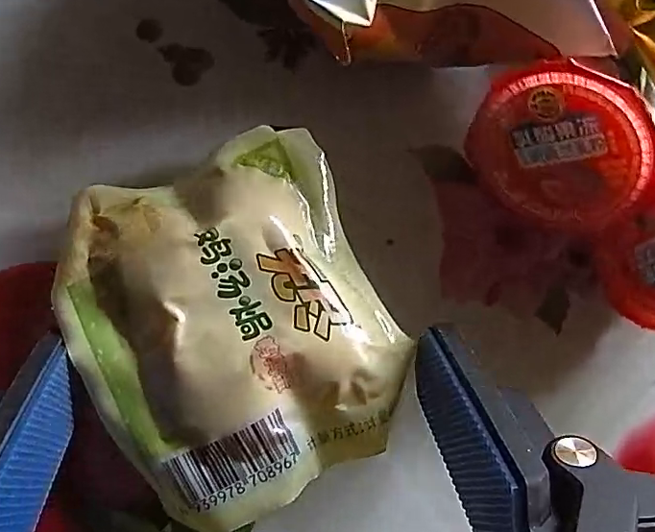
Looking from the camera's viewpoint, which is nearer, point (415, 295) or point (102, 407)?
point (102, 407)

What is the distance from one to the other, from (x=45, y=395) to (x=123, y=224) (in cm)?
3.7

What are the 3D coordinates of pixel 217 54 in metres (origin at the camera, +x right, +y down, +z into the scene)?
(-0.029, -0.056, 0.149)

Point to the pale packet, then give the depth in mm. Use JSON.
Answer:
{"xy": [223, 314], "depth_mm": 108}

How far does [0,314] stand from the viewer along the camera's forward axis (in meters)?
0.120

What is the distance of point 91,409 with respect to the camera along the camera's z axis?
118mm

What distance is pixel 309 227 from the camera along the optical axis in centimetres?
12.1

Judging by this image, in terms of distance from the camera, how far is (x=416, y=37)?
0.434 feet

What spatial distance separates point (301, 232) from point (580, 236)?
77mm

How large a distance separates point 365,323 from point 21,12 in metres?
0.129

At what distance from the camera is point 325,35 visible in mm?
109

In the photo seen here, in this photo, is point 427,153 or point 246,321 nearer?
point 246,321

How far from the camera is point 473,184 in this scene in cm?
15.1

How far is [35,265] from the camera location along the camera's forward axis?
12.5cm

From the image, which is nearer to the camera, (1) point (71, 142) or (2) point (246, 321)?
(2) point (246, 321)

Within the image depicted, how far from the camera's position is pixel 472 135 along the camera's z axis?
0.138 metres

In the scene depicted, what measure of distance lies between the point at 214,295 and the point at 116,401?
0.028 m

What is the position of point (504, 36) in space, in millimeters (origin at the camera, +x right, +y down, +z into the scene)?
(46, -55, 136)
